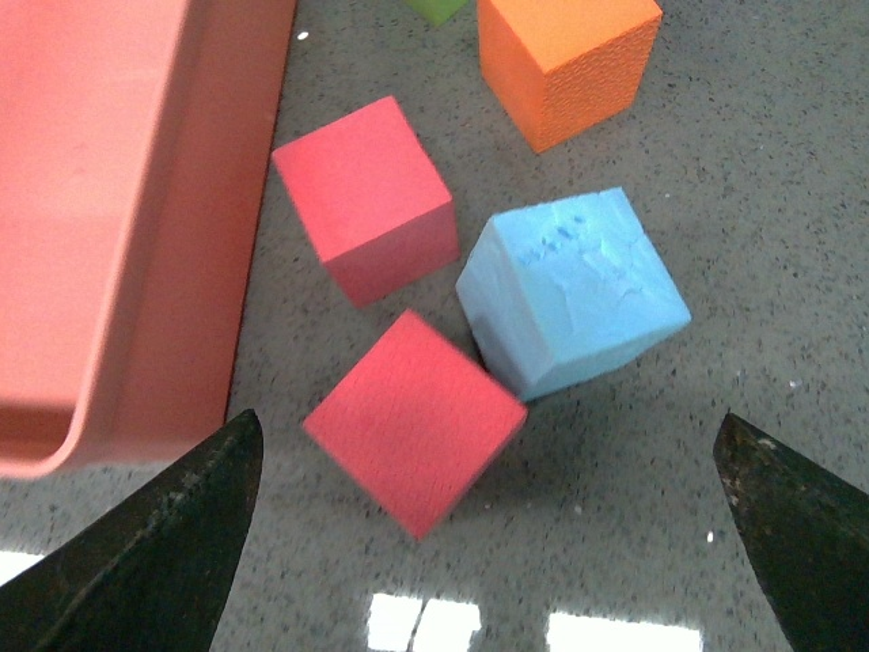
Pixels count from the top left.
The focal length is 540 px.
Query: Would the resting blue block seen at (565, 288) have to move leftward in the picture to reach its centre?
Result: Yes.
Query: Which direction, left or right, in the image should the resting blue block seen at (565, 288) be carried to place it onto the pink cube seen at (372, 200)?
Result: Left.
